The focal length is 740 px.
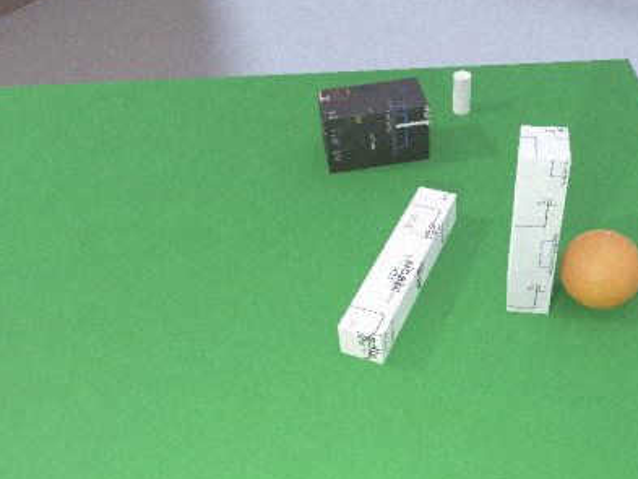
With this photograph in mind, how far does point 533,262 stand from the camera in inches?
25.21

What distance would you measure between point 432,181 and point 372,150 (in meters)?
0.080

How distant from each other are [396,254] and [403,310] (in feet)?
0.198

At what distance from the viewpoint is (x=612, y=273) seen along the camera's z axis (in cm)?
63.2

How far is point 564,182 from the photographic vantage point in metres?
0.577

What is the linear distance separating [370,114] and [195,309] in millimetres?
292

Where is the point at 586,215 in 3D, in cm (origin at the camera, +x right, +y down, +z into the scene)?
(29.0, -2.6, 77.8)

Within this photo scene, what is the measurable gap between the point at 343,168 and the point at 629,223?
1.080ft

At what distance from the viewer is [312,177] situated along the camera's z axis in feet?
2.881

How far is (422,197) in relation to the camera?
0.772 metres

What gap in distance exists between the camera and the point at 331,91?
2.866 feet

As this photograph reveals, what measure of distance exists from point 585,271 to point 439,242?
15.8 centimetres

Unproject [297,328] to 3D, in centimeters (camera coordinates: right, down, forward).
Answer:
(-2.0, 8.5, 70.3)

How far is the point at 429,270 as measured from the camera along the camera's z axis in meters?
0.737

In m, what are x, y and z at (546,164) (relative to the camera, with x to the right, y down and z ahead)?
(0.179, -0.059, 0.569)

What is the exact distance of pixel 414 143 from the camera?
86.4 centimetres

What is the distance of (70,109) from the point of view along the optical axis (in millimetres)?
1052
